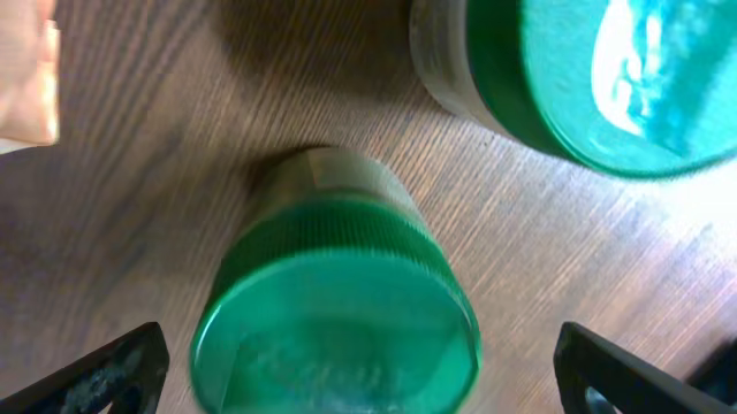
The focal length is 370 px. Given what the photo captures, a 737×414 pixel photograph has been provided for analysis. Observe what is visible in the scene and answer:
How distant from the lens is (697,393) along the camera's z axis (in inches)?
2.46

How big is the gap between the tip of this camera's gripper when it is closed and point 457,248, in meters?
0.090

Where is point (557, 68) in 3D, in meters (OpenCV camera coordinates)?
(0.032, -0.023, 0.062)

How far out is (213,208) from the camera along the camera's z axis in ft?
0.498

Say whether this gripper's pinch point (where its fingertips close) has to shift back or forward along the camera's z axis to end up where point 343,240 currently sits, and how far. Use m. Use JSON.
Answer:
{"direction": "back", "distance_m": 0.021}

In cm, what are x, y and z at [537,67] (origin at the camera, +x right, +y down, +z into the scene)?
(2.9, -2.3, 6.2)

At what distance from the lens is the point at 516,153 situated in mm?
157

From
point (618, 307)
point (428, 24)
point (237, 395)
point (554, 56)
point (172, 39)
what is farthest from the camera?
point (618, 307)

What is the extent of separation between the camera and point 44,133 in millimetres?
131

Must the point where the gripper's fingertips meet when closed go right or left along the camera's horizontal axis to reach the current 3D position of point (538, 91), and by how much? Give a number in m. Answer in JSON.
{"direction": "right", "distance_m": 0.030}

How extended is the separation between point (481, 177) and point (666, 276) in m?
0.123

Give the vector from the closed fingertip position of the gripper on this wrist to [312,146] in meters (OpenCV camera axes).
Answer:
(-0.020, -0.058, 0.052)

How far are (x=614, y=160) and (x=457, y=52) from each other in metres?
0.040

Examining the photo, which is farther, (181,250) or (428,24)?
(181,250)

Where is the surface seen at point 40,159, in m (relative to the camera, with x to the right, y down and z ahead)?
(-0.120, -0.017, 0.137)

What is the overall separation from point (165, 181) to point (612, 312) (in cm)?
22.8

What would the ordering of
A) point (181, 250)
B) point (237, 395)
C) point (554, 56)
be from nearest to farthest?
1. point (554, 56)
2. point (237, 395)
3. point (181, 250)

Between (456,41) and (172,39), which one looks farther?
(172,39)

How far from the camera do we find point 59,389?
0.200ft

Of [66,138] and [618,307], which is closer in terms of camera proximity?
[66,138]

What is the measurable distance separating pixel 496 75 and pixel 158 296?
0.534 feet

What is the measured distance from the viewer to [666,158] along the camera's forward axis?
72 millimetres

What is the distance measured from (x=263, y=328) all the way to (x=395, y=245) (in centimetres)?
3.2

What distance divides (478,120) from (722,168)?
0.492 ft

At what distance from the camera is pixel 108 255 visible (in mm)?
154

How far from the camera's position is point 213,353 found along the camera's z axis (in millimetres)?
77

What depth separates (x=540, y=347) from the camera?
204 millimetres
